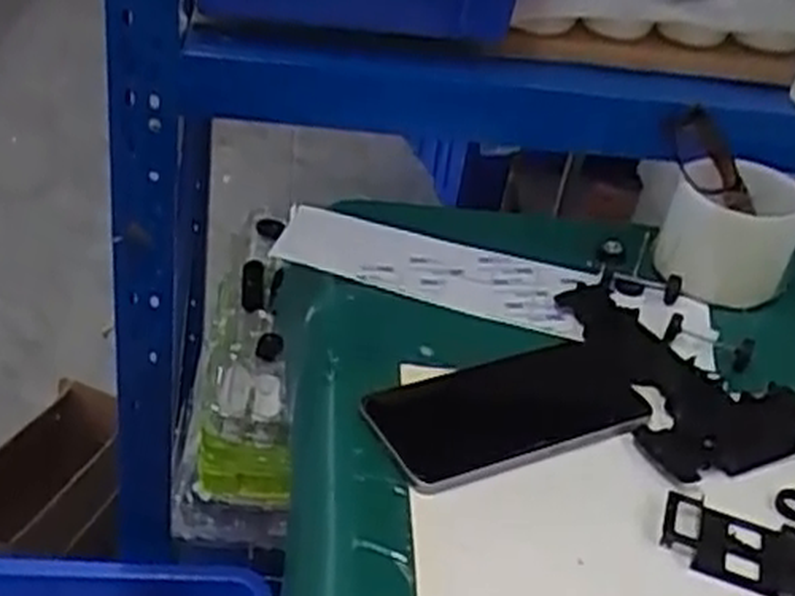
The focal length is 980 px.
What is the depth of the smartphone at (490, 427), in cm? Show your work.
Opposite edges: (385, 445), (628, 381)
Real size across the view ≈ 14.4 cm
Size in pixels = sqrt((628 - 385)^2 + (445 - 381)^2) = 251 px
Distance = focal length * real size / size in pixels = 980 * 14.4 / 251 = 56.2 cm
